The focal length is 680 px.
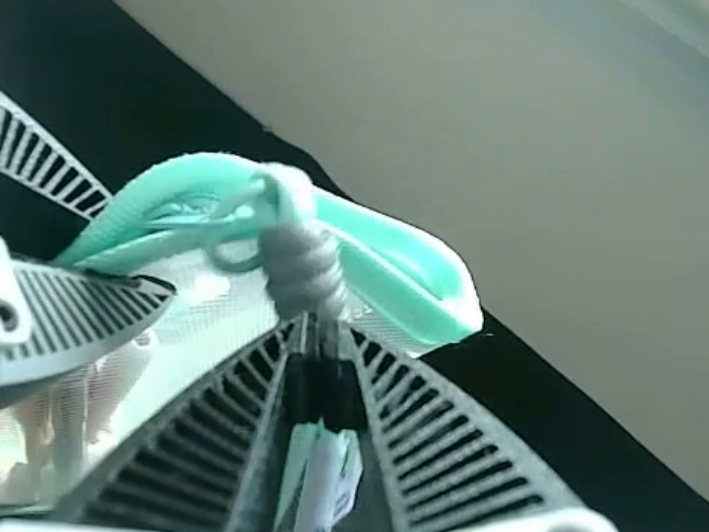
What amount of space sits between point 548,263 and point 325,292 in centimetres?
33.4

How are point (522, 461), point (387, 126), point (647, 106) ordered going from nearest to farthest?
point (522, 461) < point (647, 106) < point (387, 126)

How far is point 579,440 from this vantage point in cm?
49.3

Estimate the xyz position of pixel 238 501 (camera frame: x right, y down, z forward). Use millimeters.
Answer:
(-15, 30, 90)

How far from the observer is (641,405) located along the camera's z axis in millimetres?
457

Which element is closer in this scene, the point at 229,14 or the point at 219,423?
the point at 219,423

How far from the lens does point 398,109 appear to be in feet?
1.52

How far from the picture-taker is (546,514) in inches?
3.39

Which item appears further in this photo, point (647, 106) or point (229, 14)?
point (229, 14)

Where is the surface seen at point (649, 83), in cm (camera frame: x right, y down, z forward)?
(15.6, -9.7, 36.1)

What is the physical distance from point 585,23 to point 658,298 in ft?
0.56

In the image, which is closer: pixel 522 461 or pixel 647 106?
pixel 522 461

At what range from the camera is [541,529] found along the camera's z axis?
8.2 cm

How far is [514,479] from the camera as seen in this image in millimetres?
91

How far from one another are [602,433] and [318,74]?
1.081 ft

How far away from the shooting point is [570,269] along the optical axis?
1.455ft

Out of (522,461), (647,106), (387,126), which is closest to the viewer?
(522,461)

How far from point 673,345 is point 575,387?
0.358ft

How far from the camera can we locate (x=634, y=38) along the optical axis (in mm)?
353

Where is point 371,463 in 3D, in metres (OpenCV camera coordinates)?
(0.002, 0.028, 0.099)

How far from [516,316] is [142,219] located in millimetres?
356

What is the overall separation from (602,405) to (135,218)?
393 mm

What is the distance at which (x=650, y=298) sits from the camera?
421 millimetres
